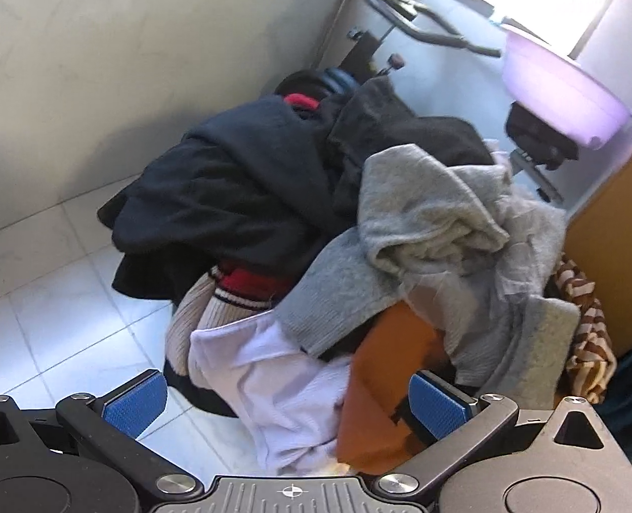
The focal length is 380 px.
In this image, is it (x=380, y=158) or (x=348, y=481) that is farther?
(x=380, y=158)

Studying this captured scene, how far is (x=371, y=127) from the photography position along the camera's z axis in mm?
467

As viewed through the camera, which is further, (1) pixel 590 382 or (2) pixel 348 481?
(1) pixel 590 382

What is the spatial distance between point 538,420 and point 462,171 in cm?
39.3

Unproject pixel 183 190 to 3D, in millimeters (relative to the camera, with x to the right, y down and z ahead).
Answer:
(-160, -82, 435)

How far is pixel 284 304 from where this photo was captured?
0.42 m

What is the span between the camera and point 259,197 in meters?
0.44

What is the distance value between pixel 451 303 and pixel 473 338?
0.163ft

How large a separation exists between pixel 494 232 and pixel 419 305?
0.12m

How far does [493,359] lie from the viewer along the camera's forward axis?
1.216ft

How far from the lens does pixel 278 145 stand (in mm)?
453

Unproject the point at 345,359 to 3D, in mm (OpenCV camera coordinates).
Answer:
(34, 112, 404)

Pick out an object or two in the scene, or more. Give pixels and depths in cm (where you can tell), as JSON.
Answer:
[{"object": "white tile floor", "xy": [27, 315]}, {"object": "black garments", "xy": [224, 193], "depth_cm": 43.8}]

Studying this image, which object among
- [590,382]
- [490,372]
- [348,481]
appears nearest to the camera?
[348,481]

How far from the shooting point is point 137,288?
0.46m

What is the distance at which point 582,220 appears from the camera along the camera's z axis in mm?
652

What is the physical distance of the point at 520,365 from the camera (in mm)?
356

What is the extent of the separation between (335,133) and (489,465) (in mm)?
448
